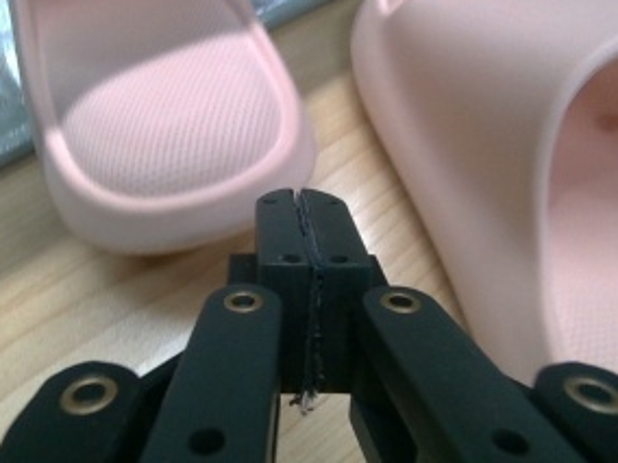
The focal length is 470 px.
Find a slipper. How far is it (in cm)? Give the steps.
Position in the image: (175, 135)
Endpoints: (35, 125), (285, 74)
Span in the image = √((285 - 35)² + (125 - 74)²) = 255 px
Physical span ≈ 8.0 cm
Distance = focal length · physical span / span in the image = 470 · 8.0 / 255 = 14.7 cm
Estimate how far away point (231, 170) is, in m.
0.133
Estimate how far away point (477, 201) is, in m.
0.146
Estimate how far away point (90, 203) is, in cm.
13.2
